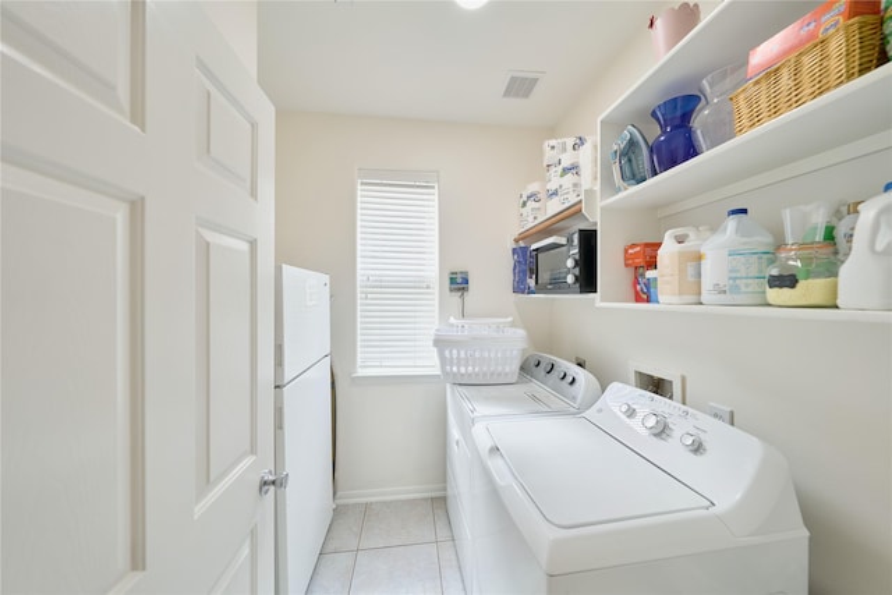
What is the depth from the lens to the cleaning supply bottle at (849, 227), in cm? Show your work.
Opposite edges: (856, 200), (841, 261)
Physical size parallel to the image plane ≈ 12.4 cm
Size in pixels = √((856 - 841)² + (261 - 200)²) = 63 px
Focal length ≈ 330 px
Distance = focal length × physical size / size in pixels = 330 × 12.4 / 63 = 65.0 cm
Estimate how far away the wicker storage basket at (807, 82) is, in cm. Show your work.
Opposite edges: (733, 109), (882, 35)
Physical size parallel to the image plane ≈ 32.7 cm
Size in pixels = √((882 - 733)² + (109 - 35)²) = 166 px
Distance = focal length × physical size / size in pixels = 330 × 32.7 / 166 = 65.0 cm
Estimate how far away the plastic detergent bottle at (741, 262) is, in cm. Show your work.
Opposite edges: (737, 207), (737, 306)
Physical size parallel to the image plane ≈ 24.4 cm
Size in pixels = 306 - 207 = 99 px
Distance = focal length × physical size / size in pixels = 330 × 24.4 / 99 = 81.3 cm
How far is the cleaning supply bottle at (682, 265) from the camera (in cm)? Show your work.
Opposite edges: (686, 226), (675, 305)
Physical size parallel to the image plane ≈ 23.2 cm
Size in pixels = √((686 - 675)² + (305 - 226)²) = 80 px
Distance = focal length × physical size / size in pixels = 330 × 23.2 / 80 = 95.7 cm
